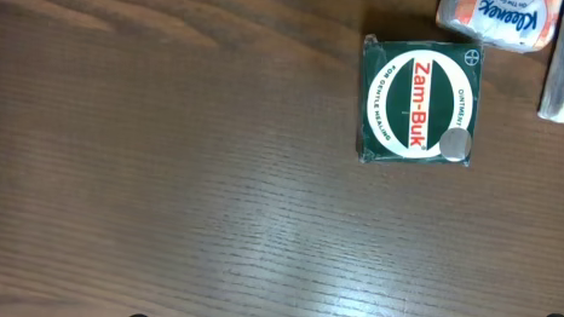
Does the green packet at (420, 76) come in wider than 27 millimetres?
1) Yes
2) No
1
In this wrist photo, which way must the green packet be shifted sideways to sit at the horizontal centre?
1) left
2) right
1
